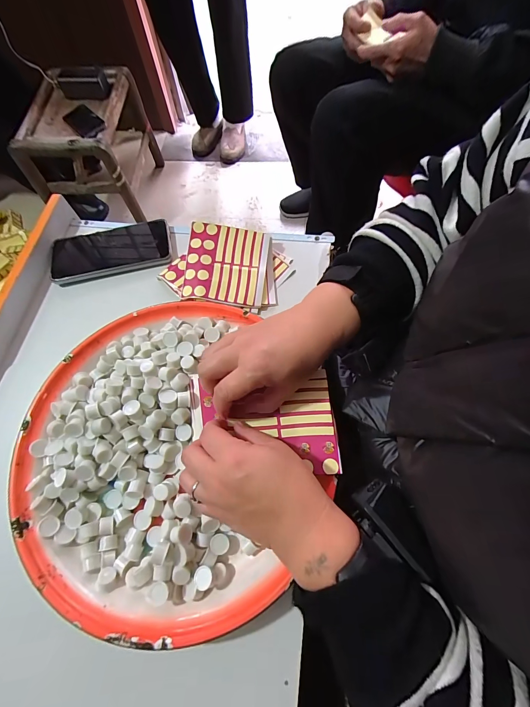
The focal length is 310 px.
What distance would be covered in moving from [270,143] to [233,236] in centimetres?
111.3

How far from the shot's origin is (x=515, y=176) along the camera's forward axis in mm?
210

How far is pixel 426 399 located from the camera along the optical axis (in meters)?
0.19

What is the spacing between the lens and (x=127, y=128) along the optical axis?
1.26 meters

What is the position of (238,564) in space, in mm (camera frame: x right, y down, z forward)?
(-24, 197, 283)

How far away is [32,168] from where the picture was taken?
84.7cm

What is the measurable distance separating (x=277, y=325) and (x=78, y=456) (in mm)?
232

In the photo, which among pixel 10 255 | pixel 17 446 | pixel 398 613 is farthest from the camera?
pixel 10 255

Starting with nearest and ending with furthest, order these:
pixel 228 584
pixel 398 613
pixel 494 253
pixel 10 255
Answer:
pixel 494 253 < pixel 398 613 < pixel 228 584 < pixel 10 255

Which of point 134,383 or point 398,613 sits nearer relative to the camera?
point 398,613

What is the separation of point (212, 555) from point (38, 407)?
0.23m

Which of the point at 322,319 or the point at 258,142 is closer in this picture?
the point at 322,319

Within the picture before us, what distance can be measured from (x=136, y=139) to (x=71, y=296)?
1.21 m

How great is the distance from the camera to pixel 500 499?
13.6 centimetres

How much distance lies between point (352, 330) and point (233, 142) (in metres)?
1.20

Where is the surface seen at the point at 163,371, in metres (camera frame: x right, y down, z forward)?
(-0.104, 0.019, 0.313)

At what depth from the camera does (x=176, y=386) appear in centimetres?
30.9

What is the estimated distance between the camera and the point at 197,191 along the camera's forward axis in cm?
114.5

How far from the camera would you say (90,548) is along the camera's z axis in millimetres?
278

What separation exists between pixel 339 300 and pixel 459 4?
0.67m

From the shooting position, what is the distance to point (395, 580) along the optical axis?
0.646 feet

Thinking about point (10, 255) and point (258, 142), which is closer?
point (10, 255)

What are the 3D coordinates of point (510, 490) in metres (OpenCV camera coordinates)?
(0.107, 0.060, 0.133)
